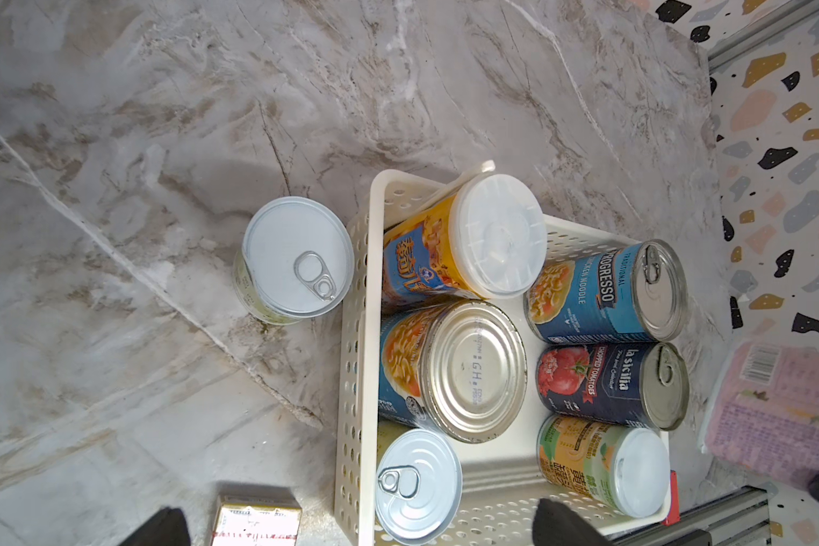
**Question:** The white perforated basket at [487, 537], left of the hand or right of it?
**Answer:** right

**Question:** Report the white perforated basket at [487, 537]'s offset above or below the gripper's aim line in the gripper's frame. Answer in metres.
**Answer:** down by 0.181 metres

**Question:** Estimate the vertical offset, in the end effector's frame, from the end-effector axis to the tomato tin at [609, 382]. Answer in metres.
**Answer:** down by 0.108 metres

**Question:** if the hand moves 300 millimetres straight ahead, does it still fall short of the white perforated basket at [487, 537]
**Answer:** no

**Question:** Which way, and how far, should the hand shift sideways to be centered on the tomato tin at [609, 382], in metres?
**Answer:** right by 0.225 metres

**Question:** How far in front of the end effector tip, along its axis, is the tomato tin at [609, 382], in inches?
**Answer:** 8.1 inches

